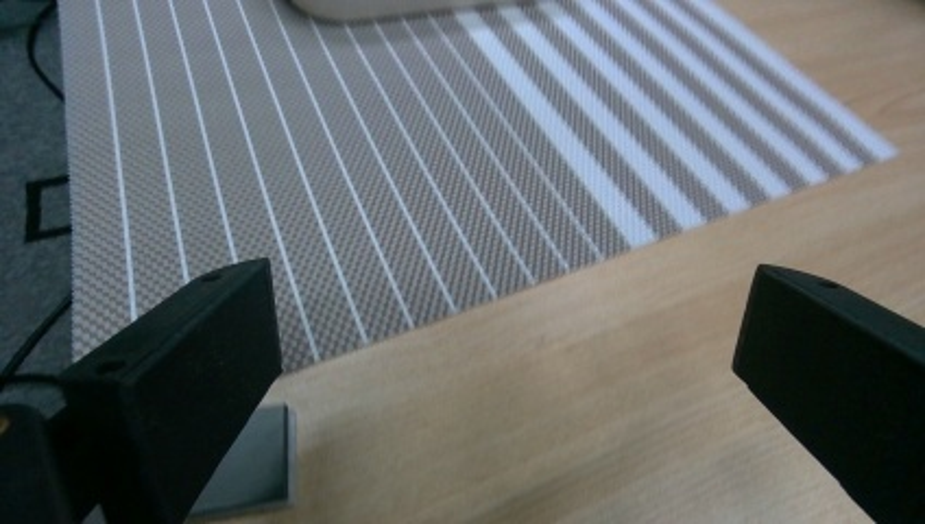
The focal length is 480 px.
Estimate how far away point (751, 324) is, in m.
0.088
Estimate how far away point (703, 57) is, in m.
0.228
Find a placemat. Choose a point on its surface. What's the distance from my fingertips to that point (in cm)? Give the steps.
Where the fingertips would meet: pixel (503, 293), depth: about 11.4 cm
Placemat: pixel (328, 164), depth: about 15.9 cm
Forward = object depth - fingertip depth = 15.9 - 11.4 = 4.5 cm
Right of the fingertips: about -5.5 cm
Down from the fingertips: about -4.0 cm
Total distance = sqrt(forward^2 + right^2 + down^2) = sqrt(4.5^2 + (-5.5)^2 + (-4.0)^2) = 8.2 cm
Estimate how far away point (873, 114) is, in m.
0.220
